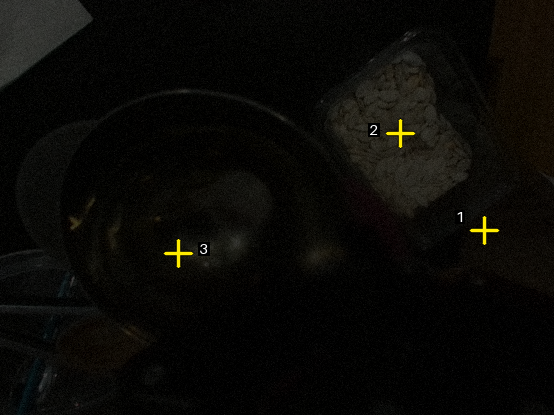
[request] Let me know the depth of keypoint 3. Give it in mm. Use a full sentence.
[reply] The range from the camera to keypoint 3 is 206 millimetres.
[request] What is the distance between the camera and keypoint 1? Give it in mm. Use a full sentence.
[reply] As far as I can tell, keypoint 1 is 932 millimetres from the camera.
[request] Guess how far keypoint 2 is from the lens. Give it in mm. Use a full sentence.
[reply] From where the picture was taken, keypoint 2 is about 419 millimetres away.
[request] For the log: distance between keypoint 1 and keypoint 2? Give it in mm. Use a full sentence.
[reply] Keypoint 1 and keypoint 2 sit about 624 millimetres from each other.
